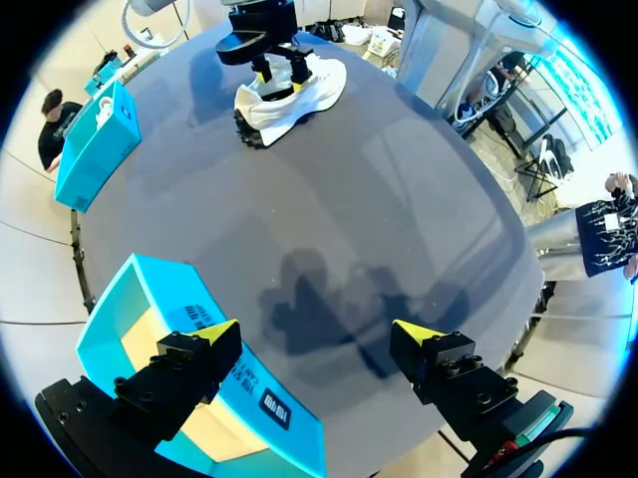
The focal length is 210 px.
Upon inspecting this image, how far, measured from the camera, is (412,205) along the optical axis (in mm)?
346

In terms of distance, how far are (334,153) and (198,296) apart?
33.1 centimetres

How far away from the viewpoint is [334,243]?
1.085 feet

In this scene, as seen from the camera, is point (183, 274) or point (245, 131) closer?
point (183, 274)

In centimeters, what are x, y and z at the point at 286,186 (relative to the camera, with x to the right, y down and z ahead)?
(-5.2, -9.7, 34.6)

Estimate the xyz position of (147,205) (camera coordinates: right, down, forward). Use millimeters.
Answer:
(-363, -82, 336)

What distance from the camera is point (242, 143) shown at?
1.185ft

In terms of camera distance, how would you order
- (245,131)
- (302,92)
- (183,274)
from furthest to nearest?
(245,131)
(302,92)
(183,274)

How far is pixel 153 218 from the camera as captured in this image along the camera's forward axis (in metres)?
0.332

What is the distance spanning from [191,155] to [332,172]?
0.966ft

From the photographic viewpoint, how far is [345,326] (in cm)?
30.8

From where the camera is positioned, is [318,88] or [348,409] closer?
[348,409]

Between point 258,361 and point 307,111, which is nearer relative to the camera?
point 258,361

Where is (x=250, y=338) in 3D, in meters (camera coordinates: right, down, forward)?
(-0.106, 0.150, 0.300)

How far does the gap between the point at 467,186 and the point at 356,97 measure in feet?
1.039

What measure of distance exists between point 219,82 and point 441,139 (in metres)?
0.585

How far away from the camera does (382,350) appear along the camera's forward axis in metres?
0.302

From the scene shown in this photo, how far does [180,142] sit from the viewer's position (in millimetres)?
363

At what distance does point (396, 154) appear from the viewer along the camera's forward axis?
364mm

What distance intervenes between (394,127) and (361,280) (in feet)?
1.055

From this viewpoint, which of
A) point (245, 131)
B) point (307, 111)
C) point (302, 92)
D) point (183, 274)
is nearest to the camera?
point (183, 274)

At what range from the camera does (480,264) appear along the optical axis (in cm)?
33.1

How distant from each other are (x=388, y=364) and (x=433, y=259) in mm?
198
